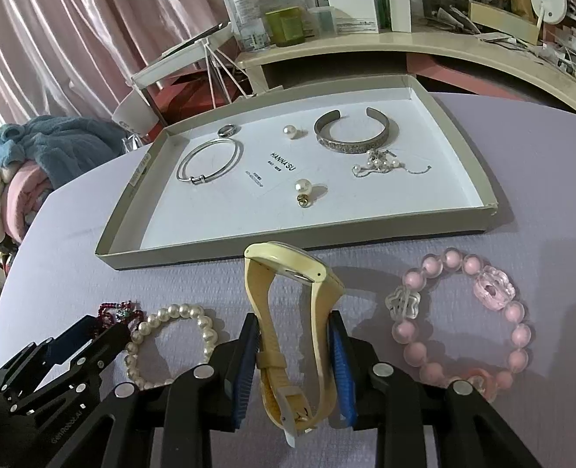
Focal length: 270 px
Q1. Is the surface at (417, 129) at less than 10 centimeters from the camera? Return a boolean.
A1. False

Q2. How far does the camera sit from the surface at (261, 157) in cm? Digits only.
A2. 23.8

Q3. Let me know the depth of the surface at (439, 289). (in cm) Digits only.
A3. 12.8

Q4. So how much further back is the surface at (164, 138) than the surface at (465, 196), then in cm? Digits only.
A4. 14.1

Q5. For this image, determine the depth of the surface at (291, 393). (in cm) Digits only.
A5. 9.7

